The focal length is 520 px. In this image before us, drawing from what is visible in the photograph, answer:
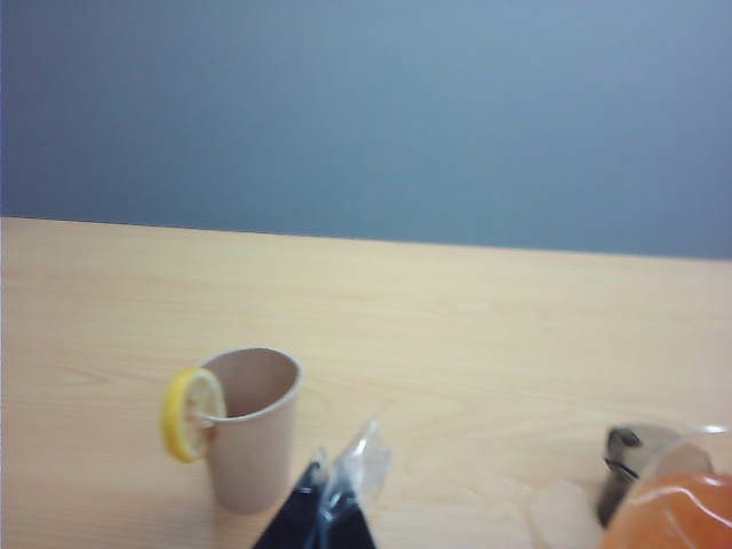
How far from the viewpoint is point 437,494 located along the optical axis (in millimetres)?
373

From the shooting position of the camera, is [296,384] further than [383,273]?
No

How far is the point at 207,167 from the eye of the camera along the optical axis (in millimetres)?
776

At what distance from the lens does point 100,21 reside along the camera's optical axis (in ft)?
2.305

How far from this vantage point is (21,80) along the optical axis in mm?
748

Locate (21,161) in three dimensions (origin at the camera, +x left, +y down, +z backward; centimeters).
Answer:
(54.7, -17.6, -80.3)

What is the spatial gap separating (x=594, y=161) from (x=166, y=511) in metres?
0.652

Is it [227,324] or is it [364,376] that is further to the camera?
[227,324]

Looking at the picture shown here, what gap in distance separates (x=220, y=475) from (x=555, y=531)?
224mm

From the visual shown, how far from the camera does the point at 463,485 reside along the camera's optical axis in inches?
15.00

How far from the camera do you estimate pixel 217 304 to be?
612 millimetres

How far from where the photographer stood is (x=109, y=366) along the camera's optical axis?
50.1 centimetres

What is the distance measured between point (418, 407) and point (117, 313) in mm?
361

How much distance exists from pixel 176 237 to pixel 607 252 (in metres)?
0.647

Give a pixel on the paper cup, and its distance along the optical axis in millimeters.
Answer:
[255,430], 317 millimeters

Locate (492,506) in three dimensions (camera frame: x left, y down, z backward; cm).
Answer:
(-8.2, 16.1, -36.5)

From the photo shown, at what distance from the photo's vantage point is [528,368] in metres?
0.511

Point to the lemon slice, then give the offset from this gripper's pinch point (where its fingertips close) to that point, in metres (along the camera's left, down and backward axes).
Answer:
(190,413), offset (0.096, 0.041, -0.203)

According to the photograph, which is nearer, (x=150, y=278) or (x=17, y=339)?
(x=17, y=339)
